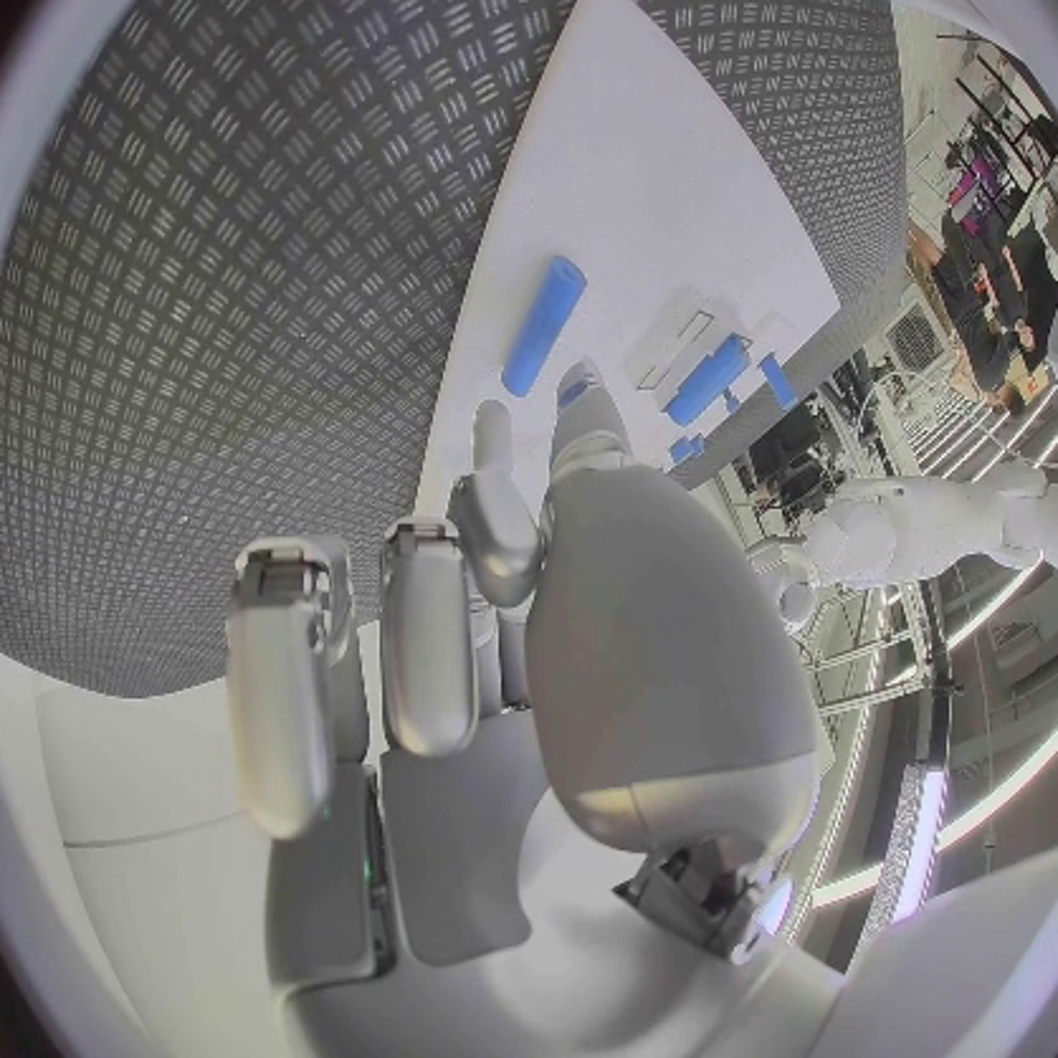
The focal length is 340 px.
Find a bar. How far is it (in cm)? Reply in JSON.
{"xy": [545, 325], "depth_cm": 12.4}
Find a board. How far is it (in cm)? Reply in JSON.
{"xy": [606, 180], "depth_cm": 9.7}
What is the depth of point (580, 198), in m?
0.10
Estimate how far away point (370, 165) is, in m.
0.07
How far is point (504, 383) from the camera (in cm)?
15.1
